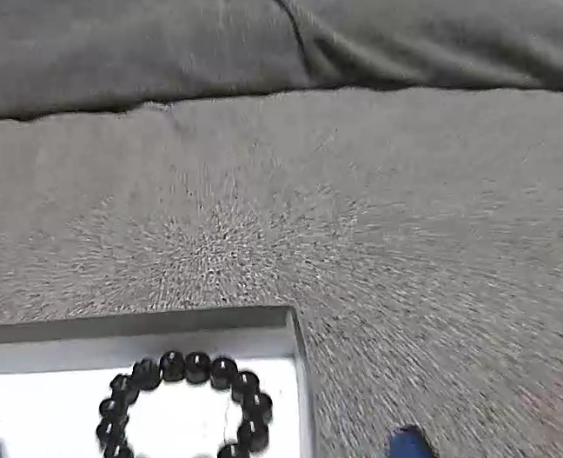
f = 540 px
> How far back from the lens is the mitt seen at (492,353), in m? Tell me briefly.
No mitt in view, so I can't say.
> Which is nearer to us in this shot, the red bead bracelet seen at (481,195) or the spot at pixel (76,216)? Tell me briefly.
This image doesn't seem to have a red bead bracelet in it.
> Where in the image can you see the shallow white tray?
(75,332)
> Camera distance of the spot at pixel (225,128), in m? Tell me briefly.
The depth is 0.549 m.
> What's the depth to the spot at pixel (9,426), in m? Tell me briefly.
0.243 m or so.
